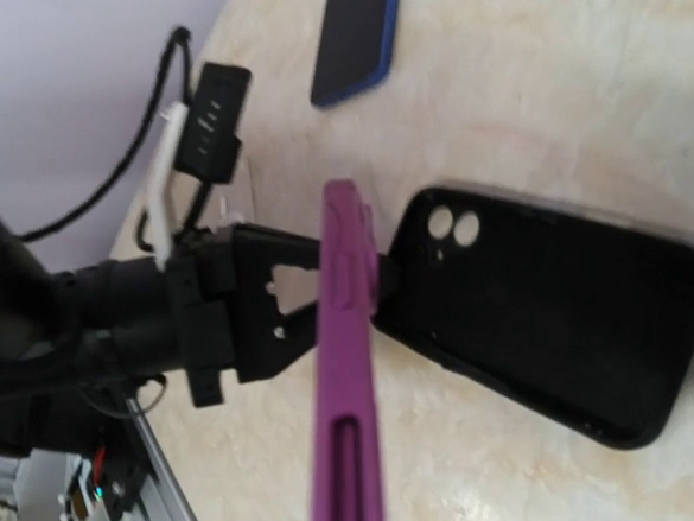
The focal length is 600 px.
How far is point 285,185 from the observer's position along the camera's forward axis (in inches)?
16.18

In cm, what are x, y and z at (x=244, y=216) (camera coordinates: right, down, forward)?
(-7.4, -3.2, 43.6)

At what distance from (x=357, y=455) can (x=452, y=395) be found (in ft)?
0.662

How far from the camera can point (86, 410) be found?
0.484 metres

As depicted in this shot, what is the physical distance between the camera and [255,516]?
0.335 meters

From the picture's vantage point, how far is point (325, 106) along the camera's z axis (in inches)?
15.57

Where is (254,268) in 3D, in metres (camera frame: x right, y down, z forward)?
(-0.039, 0.004, 0.256)

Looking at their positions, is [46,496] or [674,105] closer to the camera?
[674,105]

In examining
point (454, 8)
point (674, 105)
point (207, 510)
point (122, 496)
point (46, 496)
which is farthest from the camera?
point (46, 496)

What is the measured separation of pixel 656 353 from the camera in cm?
19.7

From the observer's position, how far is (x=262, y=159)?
0.445 metres

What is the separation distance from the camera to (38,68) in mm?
579

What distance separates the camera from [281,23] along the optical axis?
492 mm

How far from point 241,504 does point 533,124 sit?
27.0cm

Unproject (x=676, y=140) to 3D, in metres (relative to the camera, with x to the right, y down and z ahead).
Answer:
(0.127, -0.046, 0.215)

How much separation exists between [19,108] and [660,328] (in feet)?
2.061

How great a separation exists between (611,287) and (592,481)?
71 mm

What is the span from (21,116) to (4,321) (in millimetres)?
484

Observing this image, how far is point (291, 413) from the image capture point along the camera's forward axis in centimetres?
33.7

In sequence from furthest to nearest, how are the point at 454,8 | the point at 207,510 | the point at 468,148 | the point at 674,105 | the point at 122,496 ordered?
the point at 122,496 > the point at 207,510 > the point at 454,8 > the point at 468,148 > the point at 674,105

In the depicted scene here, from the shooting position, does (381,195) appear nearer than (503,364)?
No

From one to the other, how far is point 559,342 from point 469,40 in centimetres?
17.7
